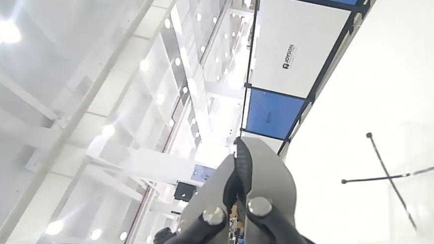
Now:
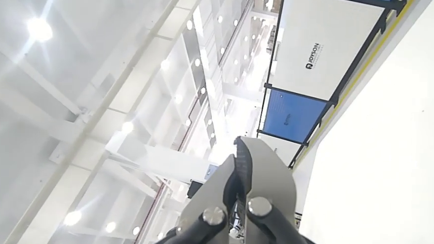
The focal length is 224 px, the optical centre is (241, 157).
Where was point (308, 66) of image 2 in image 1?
[284, 66]
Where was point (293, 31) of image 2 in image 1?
[268, 33]
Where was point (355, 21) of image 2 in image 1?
[325, 23]
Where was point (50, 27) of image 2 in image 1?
[18, 29]
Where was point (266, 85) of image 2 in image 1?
[247, 84]
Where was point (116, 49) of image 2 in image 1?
[91, 50]
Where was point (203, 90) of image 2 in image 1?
[185, 89]
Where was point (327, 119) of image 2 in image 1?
[305, 116]
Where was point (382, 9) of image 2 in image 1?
[348, 12]
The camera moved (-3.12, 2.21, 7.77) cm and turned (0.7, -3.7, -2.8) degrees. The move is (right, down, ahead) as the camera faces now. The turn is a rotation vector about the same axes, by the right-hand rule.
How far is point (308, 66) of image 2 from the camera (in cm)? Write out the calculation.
Match in image 1: (284, 66)
Lens distortion: small
Corrected for the turn = (284, 66) rotated by (-0.7, 3.7, 2.8) degrees = (303, 70)
Shift in x = 303 − 308 = -5 px, too small to triangulate
Depth by eye ≈ 286.0 cm
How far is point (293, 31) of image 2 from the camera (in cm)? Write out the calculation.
Match in image 1: (268, 33)
Lens distortion: small
Corrected for the turn = (268, 33) rotated by (-0.7, 3.7, 2.8) degrees = (289, 37)
Shift in y = 37 − 31 = 6 px, too small to triangulate
Depth by eye ≈ 252.6 cm
